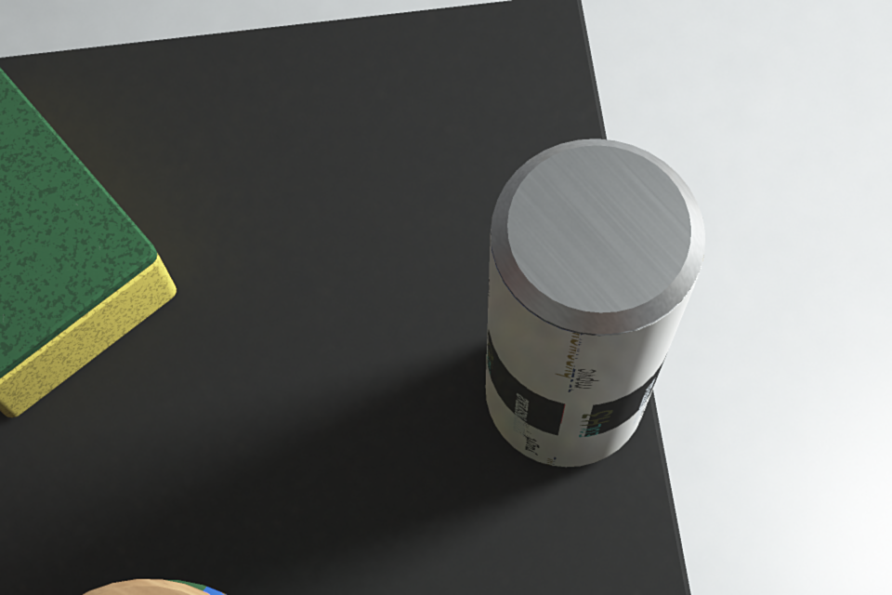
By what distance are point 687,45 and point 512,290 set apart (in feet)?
3.69

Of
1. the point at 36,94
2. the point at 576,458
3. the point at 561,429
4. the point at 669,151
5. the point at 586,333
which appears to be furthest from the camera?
the point at 669,151

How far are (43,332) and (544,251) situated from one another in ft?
0.59

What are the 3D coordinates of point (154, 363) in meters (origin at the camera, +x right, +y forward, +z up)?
(-0.099, 0.465, -0.023)

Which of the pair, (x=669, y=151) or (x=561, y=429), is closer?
(x=561, y=429)

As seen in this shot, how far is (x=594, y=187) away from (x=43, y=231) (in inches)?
7.79

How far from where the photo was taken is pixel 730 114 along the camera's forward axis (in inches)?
54.00

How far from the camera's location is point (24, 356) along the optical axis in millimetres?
430

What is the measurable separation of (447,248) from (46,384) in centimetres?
14.3

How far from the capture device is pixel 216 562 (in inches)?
17.29

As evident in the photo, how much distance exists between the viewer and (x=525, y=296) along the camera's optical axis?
1.083 ft

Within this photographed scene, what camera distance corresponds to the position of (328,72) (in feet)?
1.66

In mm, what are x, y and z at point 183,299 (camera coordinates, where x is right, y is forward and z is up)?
(-91, 473, -1)

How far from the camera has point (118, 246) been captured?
17.33 inches

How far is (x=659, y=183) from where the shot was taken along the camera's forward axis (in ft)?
1.11

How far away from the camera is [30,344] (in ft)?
1.41

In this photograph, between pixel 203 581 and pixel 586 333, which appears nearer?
pixel 586 333

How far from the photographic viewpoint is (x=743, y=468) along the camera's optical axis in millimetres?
1237

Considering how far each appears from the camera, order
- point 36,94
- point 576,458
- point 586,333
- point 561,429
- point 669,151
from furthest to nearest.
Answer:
point 669,151 > point 36,94 > point 576,458 > point 561,429 > point 586,333

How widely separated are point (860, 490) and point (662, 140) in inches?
15.34

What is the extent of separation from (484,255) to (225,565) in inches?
5.41

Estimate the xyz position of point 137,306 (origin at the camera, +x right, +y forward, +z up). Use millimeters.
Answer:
(-104, 458, -3)
